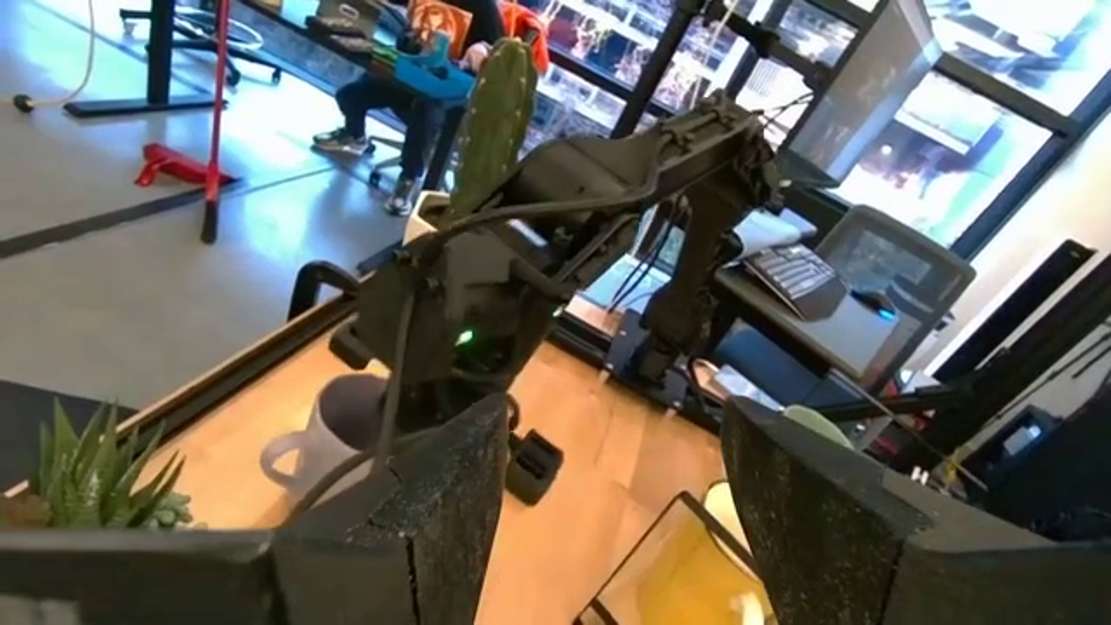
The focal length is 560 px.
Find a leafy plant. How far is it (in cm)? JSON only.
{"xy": [82, 493], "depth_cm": 29.6}
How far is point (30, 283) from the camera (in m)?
1.558
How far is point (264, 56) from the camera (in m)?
3.557
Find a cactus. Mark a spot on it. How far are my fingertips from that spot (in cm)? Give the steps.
Where the fingertips would meet: at (612, 416), depth ≈ 11.0 cm
Cactus: at (504, 96), depth ≈ 58.3 cm
Forward = object depth − fingertip depth = 58.3 − 11.0 = 47.3 cm
Right of the fingertips ≈ -6.9 cm
Down from the fingertips ≈ -25.0 cm
Distance = √(forward² + right² + down²) = √(47.3² + (-6.9)² + (-25.0)²) = 53.9 cm
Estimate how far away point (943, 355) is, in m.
3.009
